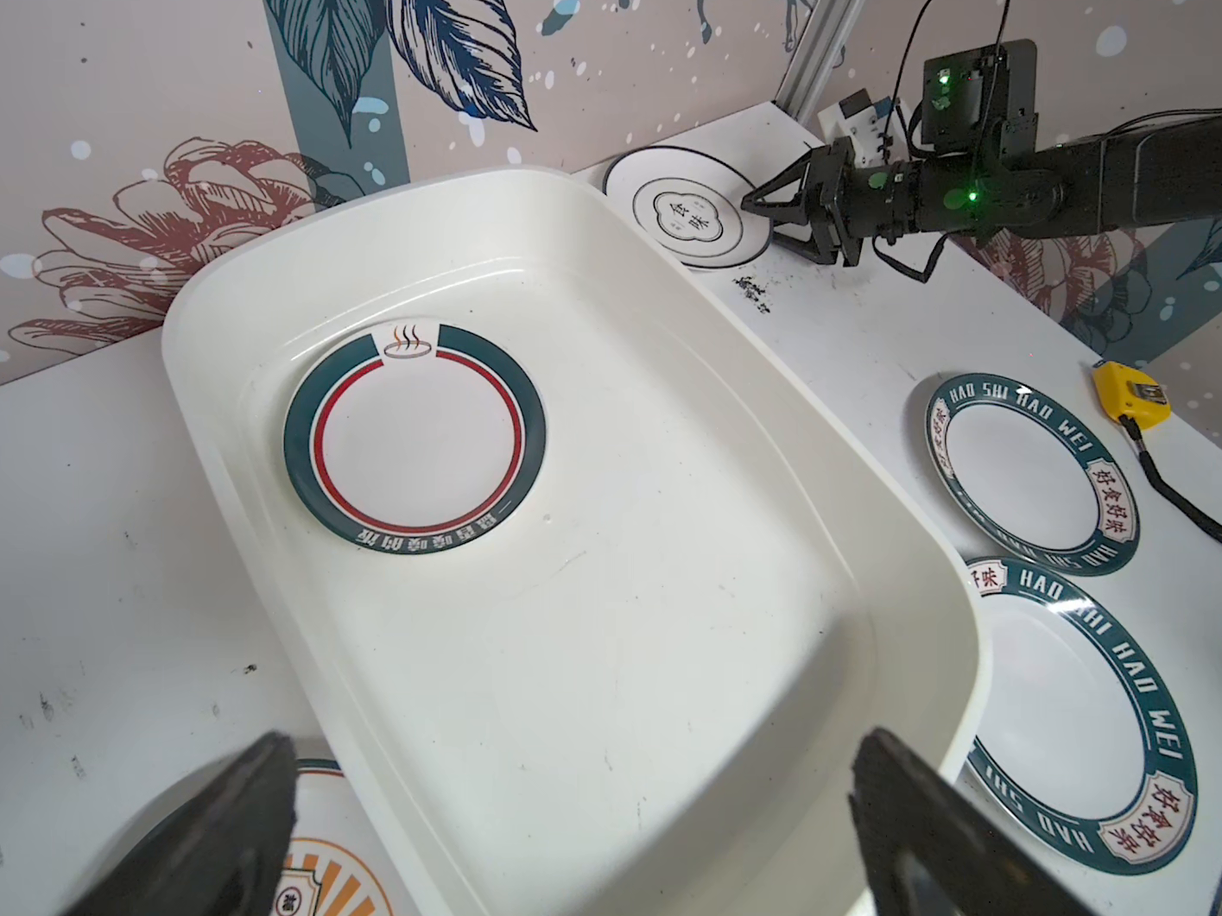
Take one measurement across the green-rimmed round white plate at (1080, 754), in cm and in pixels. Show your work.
True size ≈ 17.3 cm
Edges: (1082, 590), (1082, 863)
Apparent size = 863 - 590 = 273 px
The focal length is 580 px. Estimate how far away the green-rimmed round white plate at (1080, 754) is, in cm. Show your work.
Distance = focal length * true size / apparent size = 580 * 17.3 / 273 = 36.8 cm
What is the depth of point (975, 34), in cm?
62.5
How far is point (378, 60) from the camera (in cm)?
43.6
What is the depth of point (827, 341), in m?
0.552
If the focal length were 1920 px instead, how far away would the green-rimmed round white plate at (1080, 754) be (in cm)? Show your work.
Distance = focal length * true size / apparent size = 1920 * 17.3 / 273 = 121.7 cm
